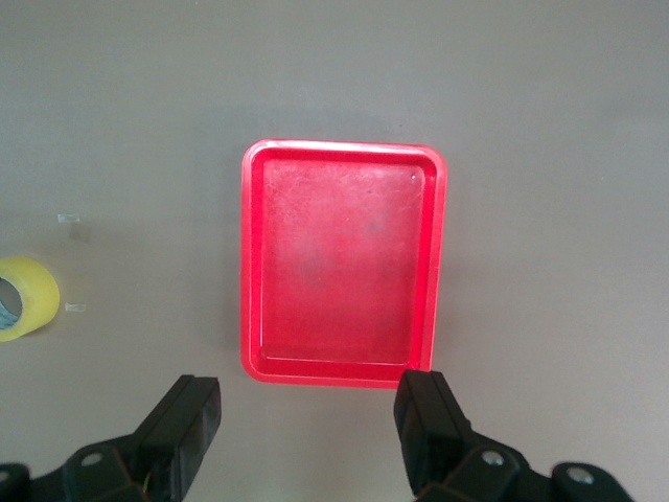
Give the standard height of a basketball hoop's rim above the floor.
10 feet (about 3.05 m)
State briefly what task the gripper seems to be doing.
Possibly reaching for a red tray
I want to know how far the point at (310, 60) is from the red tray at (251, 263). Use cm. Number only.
28.0
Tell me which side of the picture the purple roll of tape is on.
The roll is yellow, on the left
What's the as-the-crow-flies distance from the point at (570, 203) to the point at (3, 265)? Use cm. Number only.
77.4
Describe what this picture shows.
An empty red tray lies on a plain grey surface, with a yellow roll partly visible at the left and two black gripper fingers at the bottom.
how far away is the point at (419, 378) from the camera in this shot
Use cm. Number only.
19.2
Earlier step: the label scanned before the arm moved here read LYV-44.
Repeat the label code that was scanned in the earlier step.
LYV-44
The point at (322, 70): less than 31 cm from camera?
no
